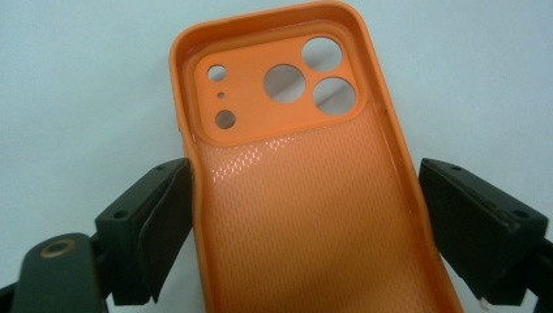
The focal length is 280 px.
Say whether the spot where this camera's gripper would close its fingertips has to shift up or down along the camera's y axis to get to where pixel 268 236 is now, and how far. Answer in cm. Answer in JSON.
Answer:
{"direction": "down", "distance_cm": 1.7}

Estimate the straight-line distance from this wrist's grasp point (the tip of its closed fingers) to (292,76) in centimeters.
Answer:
4.3

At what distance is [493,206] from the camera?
61 mm

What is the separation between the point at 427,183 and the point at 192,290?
89 millimetres

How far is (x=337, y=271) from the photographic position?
8.2 cm

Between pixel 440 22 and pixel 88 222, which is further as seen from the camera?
pixel 440 22

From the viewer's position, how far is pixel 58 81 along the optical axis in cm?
13.1

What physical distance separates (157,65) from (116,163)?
0.05 metres

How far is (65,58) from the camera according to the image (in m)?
0.14

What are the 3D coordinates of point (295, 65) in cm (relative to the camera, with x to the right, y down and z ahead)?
(0.7, -3.2, 10.0)

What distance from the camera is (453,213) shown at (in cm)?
7.3

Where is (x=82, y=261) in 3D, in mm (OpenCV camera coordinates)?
(-37, 20, 54)

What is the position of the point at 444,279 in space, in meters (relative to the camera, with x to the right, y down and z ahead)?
(0.047, 0.034, 0.078)

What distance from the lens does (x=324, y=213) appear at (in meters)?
0.09

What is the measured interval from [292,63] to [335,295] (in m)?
0.08

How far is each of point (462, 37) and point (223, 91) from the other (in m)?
0.12

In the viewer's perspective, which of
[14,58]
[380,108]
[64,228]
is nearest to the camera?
[380,108]

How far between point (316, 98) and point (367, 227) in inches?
2.23

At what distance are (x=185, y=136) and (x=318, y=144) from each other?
0.138 feet

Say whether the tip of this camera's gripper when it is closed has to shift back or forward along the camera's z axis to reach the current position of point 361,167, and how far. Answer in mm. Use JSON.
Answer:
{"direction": "back", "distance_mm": 23}

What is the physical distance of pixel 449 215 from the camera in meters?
0.07

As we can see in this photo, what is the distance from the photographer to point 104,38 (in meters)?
0.14

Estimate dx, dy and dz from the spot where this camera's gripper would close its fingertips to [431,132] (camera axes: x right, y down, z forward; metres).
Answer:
(0.057, -0.017, 0.009)

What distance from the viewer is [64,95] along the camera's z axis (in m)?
0.13

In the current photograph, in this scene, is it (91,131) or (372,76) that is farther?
(91,131)

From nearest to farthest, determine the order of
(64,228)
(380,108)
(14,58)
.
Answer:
(380,108) < (64,228) < (14,58)

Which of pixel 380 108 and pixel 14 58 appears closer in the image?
pixel 380 108
